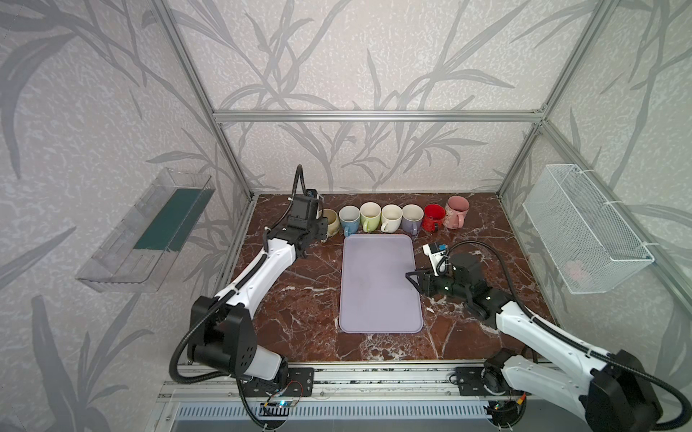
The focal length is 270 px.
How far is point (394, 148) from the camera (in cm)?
110.8
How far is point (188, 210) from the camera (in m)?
0.683
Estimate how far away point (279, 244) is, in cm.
57.6
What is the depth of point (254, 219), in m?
1.151
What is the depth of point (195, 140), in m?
0.905
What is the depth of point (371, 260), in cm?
100.3
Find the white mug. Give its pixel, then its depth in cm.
(391, 214), 107.6 cm
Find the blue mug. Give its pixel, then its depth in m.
(349, 215), 1.055 m
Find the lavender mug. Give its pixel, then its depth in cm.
(412, 214), 107.9 cm
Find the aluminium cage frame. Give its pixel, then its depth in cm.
(220, 116), 95.9 cm
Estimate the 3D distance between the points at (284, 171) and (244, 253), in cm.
39.3
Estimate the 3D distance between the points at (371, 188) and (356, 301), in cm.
56.5
